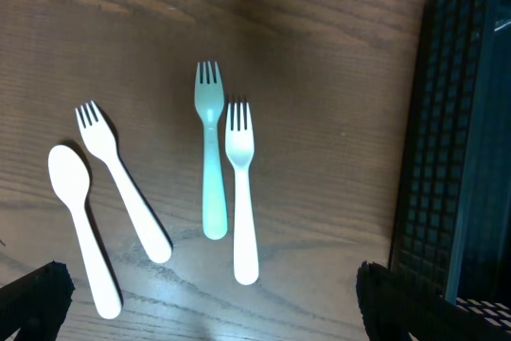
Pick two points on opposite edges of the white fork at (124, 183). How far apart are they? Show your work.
Physical size ≈ 15.9 cm
Opposite edges: (80, 106), (167, 259)
Apparent size = sqrt((167 - 80)^2 + (259 - 106)^2) = 176 px
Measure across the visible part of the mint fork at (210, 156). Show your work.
Physical size ≈ 16.0 cm
Opposite edges: (208, 61), (212, 238)
Apparent size = sqrt((212 - 208)^2 + (238 - 61)^2) = 177 px
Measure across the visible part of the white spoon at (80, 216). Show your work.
Physical size ≈ 16.1 cm
Opposite edges: (60, 145), (110, 318)
Apparent size = sqrt((110 - 60)^2 + (318 - 145)^2) = 180 px
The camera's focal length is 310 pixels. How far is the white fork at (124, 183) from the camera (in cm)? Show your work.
Distance from the camera = focal length * physical size / apparent size = 310 * 15.9 / 176 = 28.0 cm
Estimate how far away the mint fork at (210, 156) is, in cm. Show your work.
Distance from the camera = focal length * physical size / apparent size = 310 * 16.0 / 177 = 28.0 cm
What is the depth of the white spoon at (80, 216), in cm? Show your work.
Distance from the camera = focal length * physical size / apparent size = 310 * 16.1 / 180 = 27.7 cm
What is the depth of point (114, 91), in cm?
27.9
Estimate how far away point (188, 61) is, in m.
0.280
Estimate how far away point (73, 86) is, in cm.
27.9
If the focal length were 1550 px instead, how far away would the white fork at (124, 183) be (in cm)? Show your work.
Distance from the camera = focal length * physical size / apparent size = 1550 * 15.9 / 176 = 140.0 cm
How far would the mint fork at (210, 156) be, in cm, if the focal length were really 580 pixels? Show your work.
Distance from the camera = focal length * physical size / apparent size = 580 * 16.0 / 177 = 52.4 cm
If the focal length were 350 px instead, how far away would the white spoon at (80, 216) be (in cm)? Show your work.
Distance from the camera = focal length * physical size / apparent size = 350 * 16.1 / 180 = 31.3 cm
